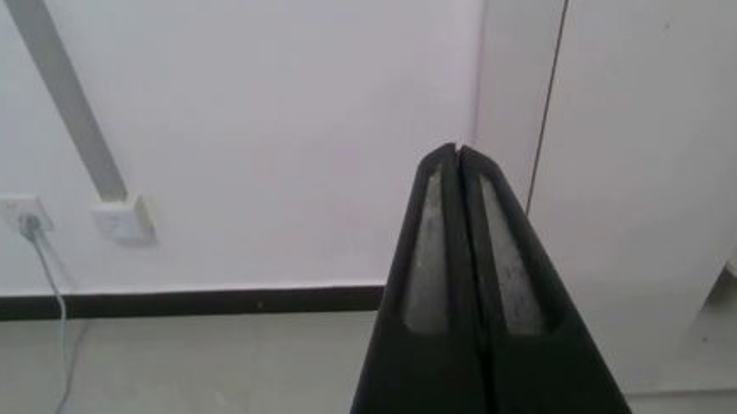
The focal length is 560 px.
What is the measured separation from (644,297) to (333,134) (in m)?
0.52

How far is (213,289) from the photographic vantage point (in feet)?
3.75

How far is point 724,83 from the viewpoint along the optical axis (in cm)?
48.9

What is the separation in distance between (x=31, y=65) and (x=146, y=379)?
60.6 centimetres

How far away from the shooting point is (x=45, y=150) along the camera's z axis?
0.91 m

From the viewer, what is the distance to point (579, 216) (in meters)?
0.60

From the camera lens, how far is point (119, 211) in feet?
3.15

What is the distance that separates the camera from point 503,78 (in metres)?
0.65

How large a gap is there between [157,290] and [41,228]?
23.9cm

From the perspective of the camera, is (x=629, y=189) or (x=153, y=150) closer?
(x=629, y=189)

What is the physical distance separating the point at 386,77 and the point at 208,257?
510mm

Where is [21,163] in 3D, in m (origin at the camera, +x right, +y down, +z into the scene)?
(-0.563, -0.071, 0.932)

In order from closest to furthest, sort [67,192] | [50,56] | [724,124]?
[724,124] → [50,56] → [67,192]

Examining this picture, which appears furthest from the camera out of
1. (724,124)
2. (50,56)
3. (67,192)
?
(67,192)

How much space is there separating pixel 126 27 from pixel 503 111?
53.0 centimetres

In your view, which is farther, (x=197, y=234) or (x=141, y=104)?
(x=197, y=234)

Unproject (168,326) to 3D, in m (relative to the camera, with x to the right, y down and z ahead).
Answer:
(-0.406, 0.244, 1.165)

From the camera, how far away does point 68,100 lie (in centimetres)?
84.1

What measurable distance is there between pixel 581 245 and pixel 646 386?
410 mm

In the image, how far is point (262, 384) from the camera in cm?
108.0

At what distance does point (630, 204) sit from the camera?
1.938 ft

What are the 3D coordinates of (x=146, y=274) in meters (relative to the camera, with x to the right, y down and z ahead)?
(-0.431, 0.130, 1.112)

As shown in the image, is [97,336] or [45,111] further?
[97,336]
